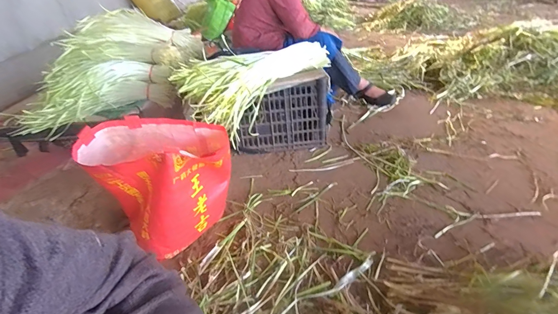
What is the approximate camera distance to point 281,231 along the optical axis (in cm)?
90.3

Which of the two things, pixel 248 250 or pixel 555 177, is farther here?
pixel 555 177

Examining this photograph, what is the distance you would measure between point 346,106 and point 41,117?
1.344 metres

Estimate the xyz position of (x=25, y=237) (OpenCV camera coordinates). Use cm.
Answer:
(-17.8, 5.6, 21.6)

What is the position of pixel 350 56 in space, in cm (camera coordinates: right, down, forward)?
(46.2, -64.9, 199.3)

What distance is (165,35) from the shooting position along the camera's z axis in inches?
60.58

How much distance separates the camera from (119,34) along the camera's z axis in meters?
1.491

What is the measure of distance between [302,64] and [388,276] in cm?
79.2

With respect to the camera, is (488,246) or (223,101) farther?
(223,101)

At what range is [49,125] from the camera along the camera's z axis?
1206mm

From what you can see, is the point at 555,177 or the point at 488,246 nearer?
the point at 488,246

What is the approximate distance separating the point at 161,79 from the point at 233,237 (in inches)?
32.82

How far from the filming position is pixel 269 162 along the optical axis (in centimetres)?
122.4

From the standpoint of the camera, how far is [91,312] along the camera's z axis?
0.258 metres

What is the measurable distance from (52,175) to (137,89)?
1.621 ft

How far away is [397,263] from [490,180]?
51.1 centimetres

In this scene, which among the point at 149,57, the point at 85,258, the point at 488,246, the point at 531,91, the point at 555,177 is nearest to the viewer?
the point at 85,258

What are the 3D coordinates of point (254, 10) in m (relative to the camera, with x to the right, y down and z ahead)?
(-0.111, -0.663, 1.396)

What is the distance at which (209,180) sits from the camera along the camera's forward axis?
2.737 feet

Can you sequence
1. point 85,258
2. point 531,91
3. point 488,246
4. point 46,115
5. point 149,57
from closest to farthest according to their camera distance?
point 85,258 < point 488,246 < point 46,115 < point 149,57 < point 531,91

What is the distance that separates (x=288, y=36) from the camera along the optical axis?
4.807 feet

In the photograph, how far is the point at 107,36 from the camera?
4.786 feet

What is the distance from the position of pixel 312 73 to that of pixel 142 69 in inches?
29.61
